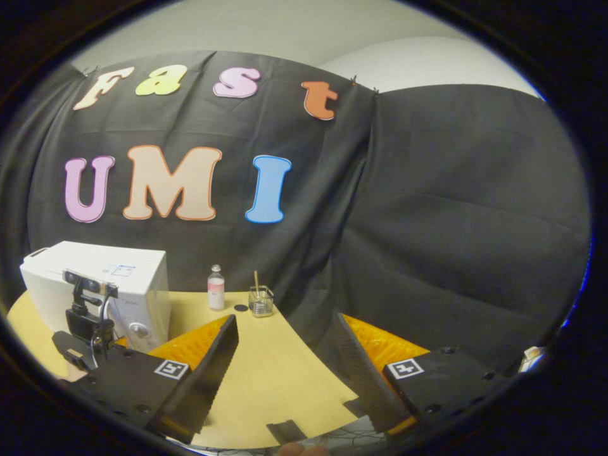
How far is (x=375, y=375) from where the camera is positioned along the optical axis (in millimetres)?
63

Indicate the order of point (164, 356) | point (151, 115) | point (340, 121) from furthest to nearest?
point (340, 121) > point (151, 115) > point (164, 356)

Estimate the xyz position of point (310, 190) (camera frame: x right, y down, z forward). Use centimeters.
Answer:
(2.7, -18.3, 85.1)

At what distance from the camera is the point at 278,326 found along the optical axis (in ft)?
2.027

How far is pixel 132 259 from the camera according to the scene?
399mm

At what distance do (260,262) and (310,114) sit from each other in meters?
0.784

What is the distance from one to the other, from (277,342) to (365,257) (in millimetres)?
518

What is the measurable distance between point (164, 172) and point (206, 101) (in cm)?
37.4

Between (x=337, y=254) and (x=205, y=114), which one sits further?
(x=337, y=254)

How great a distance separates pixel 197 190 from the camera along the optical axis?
666 mm

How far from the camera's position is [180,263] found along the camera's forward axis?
0.682 meters

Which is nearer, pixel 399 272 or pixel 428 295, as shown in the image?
pixel 428 295

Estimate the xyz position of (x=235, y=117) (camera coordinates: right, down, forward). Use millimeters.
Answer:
(-263, -505, 662)

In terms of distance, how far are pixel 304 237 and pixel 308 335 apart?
2.147 ft

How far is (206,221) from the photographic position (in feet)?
2.316

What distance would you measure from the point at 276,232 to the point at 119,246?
68.2cm

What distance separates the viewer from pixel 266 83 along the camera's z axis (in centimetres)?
67.5

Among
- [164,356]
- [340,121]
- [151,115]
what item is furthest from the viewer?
[340,121]

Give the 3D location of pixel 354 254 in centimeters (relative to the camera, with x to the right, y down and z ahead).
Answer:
(22.4, 13.0, 86.7)

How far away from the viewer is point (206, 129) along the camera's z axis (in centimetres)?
62.6

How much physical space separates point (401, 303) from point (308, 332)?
60.6 cm

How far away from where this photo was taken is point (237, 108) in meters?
0.657

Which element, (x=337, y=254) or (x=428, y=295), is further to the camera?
(x=337, y=254)
